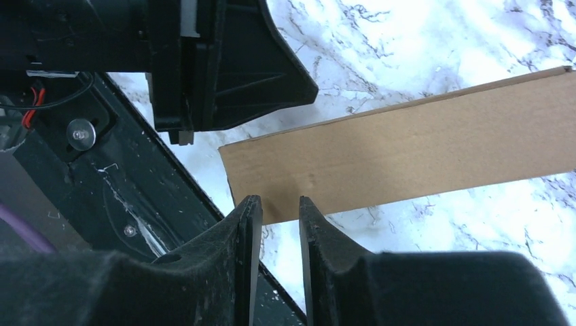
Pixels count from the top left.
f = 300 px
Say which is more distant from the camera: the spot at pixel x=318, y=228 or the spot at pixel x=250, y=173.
The spot at pixel x=250, y=173.
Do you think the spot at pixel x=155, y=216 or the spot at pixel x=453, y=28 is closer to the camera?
The spot at pixel x=453, y=28.
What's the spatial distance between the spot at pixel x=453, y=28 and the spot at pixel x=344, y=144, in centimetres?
About 15 cm.
